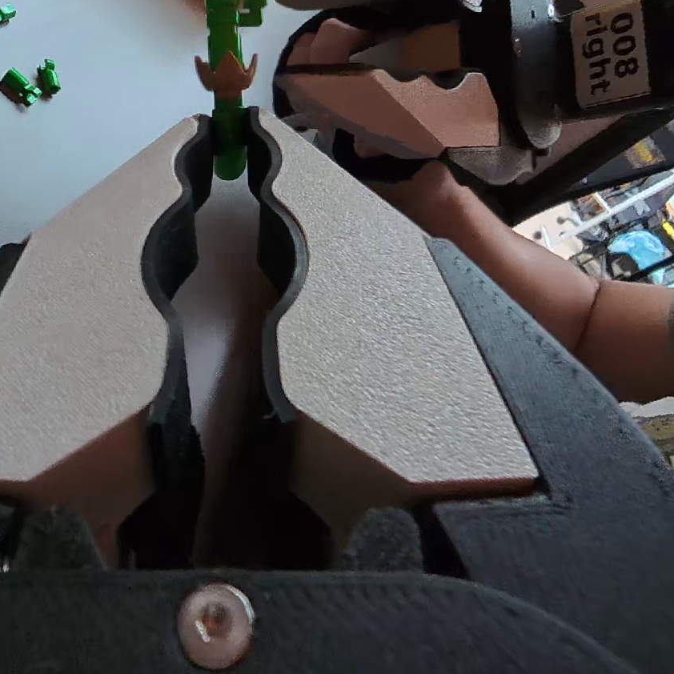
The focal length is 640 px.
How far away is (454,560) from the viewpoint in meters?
0.068

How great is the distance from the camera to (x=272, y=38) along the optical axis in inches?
17.51

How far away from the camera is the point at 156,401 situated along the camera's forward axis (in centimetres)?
7.3

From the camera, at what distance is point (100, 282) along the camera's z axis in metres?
0.085

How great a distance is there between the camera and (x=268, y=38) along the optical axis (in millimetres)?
440

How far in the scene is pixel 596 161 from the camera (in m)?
0.600

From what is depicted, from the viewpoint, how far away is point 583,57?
0.256 m
